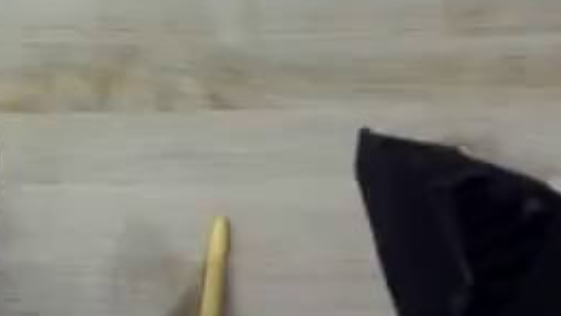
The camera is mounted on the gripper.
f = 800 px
depth at the point at x=55, y=306: 45.2 cm
the point at x=38, y=101 depth value: 48.7 cm
depth of the point at x=14, y=134: 48.1 cm
the point at x=270, y=227 depth from viewpoint: 47.0 cm
the point at x=155, y=162 z-depth: 47.9 cm
the point at x=59, y=186 observed depth: 47.2 cm
viewer distance to the point at x=470, y=149: 48.7 cm
line length the point at x=59, y=186 to the point at x=14, y=134: 4.6 cm
